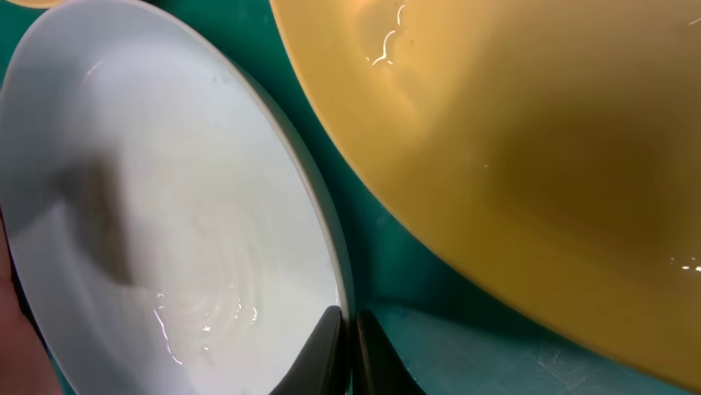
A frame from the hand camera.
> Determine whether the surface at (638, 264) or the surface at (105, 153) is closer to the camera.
the surface at (638, 264)
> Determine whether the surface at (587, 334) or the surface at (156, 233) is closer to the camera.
the surface at (587, 334)
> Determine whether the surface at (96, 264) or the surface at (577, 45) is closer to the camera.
the surface at (577, 45)
